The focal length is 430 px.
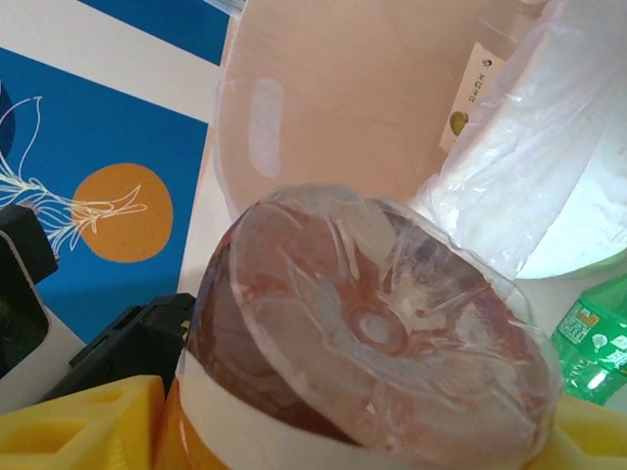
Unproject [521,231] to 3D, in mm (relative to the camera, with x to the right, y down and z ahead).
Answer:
(88, -1, 180)

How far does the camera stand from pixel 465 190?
16.2 cm

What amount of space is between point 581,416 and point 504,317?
0.065 feet

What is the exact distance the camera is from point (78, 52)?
63.5 cm

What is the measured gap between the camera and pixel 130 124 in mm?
687

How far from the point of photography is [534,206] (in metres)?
0.182

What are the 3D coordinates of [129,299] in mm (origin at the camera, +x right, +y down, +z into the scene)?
(-304, 106, 698)

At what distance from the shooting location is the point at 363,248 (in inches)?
3.25

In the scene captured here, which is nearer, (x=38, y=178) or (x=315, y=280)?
(x=315, y=280)

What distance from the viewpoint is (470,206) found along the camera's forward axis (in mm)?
168

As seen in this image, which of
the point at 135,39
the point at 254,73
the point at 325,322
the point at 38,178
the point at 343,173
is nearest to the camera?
the point at 325,322

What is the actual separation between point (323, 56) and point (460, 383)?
350 mm

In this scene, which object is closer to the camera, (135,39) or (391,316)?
(391,316)

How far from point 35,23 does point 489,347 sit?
0.745m

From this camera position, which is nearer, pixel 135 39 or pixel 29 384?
pixel 29 384

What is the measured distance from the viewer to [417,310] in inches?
2.99

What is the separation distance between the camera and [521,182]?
0.172m

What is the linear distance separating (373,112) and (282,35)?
0.380ft

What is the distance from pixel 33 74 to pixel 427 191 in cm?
65.4

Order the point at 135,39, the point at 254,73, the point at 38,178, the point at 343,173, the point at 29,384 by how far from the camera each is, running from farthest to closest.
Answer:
the point at 135,39 → the point at 38,178 → the point at 343,173 → the point at 254,73 → the point at 29,384

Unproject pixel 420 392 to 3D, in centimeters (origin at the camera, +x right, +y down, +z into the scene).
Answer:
(1.6, 2.3, 6.1)

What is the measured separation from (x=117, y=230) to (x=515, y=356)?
70.2 cm

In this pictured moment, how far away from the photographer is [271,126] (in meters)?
0.353
